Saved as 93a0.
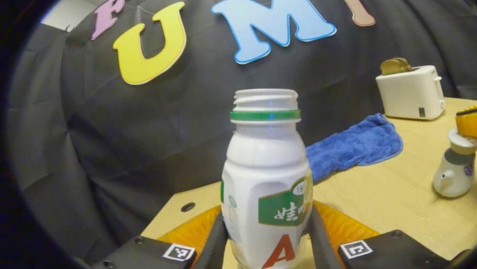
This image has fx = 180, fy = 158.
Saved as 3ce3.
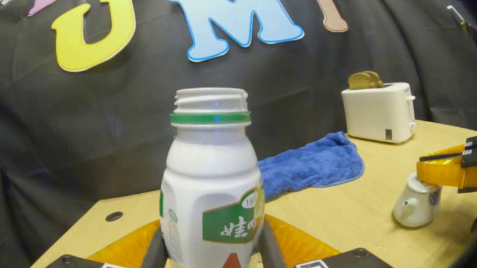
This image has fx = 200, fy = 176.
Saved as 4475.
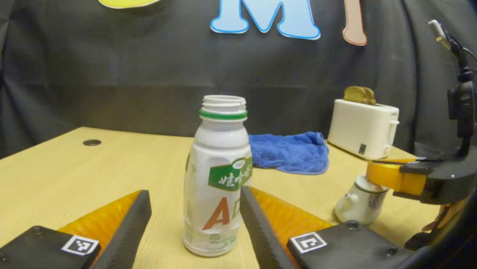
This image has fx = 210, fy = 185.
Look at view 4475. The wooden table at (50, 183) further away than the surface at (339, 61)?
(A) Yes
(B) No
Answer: (B)
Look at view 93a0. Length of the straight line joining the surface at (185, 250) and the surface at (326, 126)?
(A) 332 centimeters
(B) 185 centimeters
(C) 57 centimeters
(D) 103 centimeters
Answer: (C)
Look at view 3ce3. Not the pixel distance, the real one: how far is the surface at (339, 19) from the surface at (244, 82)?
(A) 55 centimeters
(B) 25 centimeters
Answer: (A)
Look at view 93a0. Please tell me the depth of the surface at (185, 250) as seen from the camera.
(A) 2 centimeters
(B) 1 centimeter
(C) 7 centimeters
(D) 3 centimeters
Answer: (C)
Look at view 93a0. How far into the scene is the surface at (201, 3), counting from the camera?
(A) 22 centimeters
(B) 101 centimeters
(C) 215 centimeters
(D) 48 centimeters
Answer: (D)
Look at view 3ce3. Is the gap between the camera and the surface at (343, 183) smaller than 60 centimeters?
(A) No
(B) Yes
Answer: (B)
